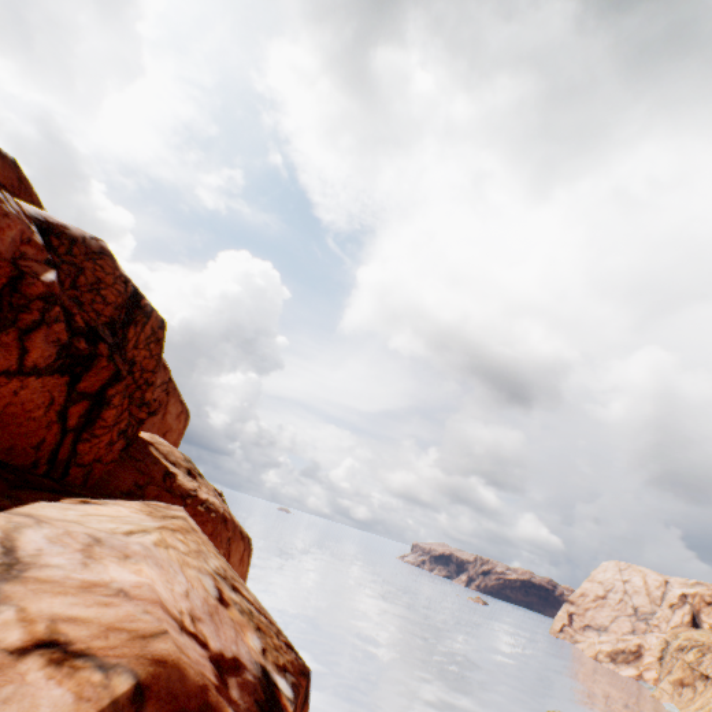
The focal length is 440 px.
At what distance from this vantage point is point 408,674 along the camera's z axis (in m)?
54.7

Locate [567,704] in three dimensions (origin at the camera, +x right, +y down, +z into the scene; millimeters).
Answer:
(31696, 52374, 62263)

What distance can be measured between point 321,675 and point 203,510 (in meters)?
38.8

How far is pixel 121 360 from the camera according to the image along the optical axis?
48.0 ft

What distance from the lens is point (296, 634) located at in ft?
187

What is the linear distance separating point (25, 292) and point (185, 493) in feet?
35.8

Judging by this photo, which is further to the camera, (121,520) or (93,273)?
(93,273)

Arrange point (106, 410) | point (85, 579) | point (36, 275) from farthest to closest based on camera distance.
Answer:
point (106, 410)
point (36, 275)
point (85, 579)

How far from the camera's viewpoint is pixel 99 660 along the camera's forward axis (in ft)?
14.3

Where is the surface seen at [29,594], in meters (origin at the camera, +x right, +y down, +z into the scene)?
(-3.74, 2.76, 4.95)

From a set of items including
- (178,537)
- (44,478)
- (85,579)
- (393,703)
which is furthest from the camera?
(393,703)

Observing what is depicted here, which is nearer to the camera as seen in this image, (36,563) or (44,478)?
(36,563)

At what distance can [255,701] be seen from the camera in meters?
5.65

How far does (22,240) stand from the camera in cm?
1196

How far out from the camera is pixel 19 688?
3.84 metres

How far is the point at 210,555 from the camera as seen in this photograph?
876 centimetres

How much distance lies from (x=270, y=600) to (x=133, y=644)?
76.7 meters

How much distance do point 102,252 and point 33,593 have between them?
13.7m

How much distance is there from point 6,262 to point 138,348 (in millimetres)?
6890

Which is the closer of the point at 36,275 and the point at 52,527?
the point at 52,527

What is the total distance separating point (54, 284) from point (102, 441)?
18.4 ft

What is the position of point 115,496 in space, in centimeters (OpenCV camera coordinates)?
(-557, 331, 1010)

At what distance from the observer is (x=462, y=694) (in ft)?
174
